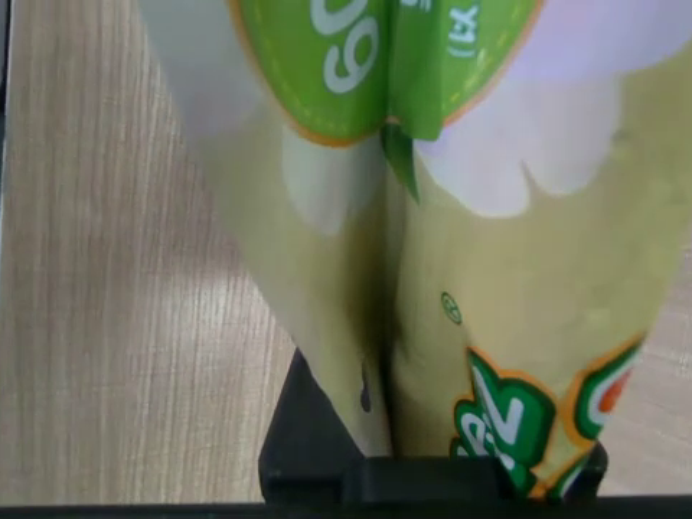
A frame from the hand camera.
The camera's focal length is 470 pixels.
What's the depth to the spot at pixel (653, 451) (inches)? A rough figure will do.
14in
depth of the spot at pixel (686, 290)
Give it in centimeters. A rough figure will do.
35cm
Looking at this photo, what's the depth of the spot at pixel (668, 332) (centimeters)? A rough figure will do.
36cm
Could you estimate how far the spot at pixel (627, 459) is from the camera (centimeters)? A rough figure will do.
38cm
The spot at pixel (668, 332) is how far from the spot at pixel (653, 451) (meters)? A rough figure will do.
0.09m
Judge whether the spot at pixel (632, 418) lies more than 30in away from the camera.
no
